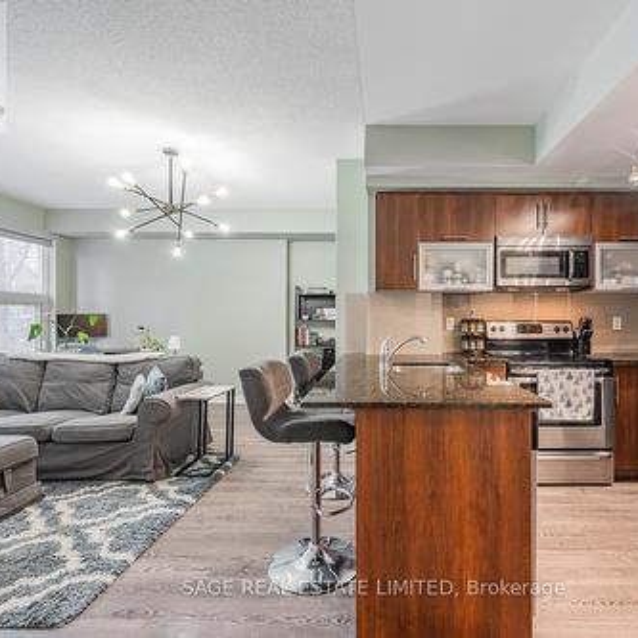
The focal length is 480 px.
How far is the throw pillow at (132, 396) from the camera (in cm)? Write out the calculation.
Edge pixels: (143, 373), (127, 414)
Real size: about 35.5 cm
Size in the image = sqrt((143 - 127)^2 + (414 - 373)^2) = 44 px
Distance = focal length * real size / size in the image = 480 * 35.5 / 44 = 387.3 cm
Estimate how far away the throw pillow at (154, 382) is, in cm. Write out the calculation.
Edge pixels: (154, 366), (154, 395)
Real size: about 23.6 cm
Size in the image = 395 - 366 = 29 px
Distance = focal length * real size / size in the image = 480 * 23.6 / 29 = 390.6 cm
